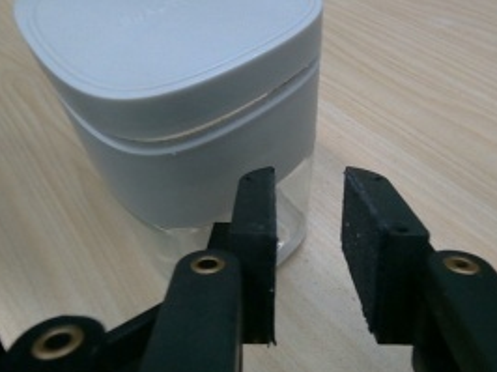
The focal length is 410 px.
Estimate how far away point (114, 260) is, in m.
0.191
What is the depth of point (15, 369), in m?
0.052
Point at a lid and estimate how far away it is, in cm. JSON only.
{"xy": [169, 34], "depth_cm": 10.5}
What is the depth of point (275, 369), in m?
0.161
